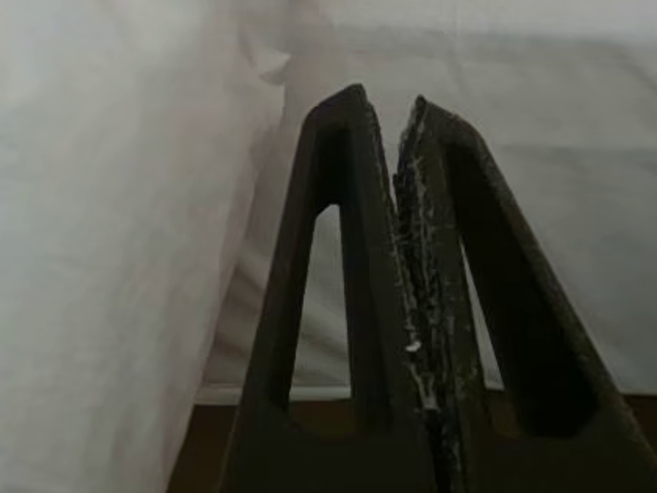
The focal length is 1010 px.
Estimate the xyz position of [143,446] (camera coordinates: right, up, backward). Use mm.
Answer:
(-72, -77, -398)

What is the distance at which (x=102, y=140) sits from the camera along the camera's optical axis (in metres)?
0.39

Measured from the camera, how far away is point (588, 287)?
551 millimetres

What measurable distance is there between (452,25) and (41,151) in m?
0.21

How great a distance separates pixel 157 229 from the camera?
15.70 inches

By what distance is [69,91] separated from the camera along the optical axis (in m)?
0.39

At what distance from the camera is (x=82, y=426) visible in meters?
0.39

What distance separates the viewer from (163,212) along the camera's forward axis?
0.40 metres

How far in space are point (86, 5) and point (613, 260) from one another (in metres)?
0.30

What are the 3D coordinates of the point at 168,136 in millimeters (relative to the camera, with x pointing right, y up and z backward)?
(-63, 44, -398)

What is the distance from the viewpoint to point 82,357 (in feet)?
1.28

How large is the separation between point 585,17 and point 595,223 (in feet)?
0.36

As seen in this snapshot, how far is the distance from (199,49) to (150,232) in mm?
76

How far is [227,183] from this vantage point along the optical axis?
418mm

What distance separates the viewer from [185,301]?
16.15 inches

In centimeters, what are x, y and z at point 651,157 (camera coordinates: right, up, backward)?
(16.2, 4.5, -50.3)
